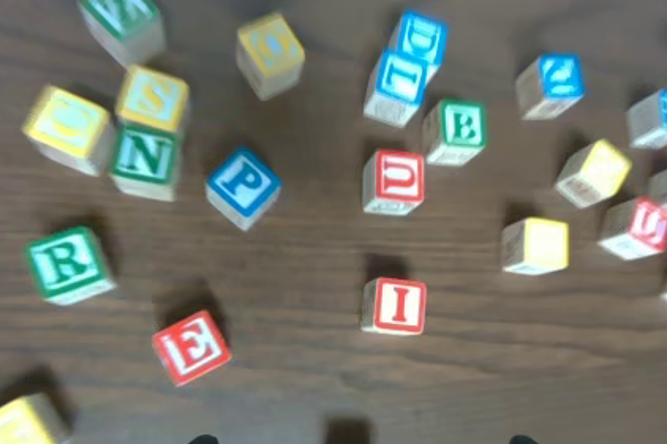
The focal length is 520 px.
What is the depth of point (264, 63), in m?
0.29
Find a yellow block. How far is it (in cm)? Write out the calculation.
Pixel: (67, 120)
Edge pixels: (33, 108), (97, 136)
Apparent span = sqrt((97 - 33)^2 + (136 - 108)^2) = 70 px
True span ≈ 3.3 cm
Distance = focal length * true span / apparent span = 520 * 3.3 / 70 = 24.5 cm
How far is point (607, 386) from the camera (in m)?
0.36
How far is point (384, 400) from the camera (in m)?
0.32
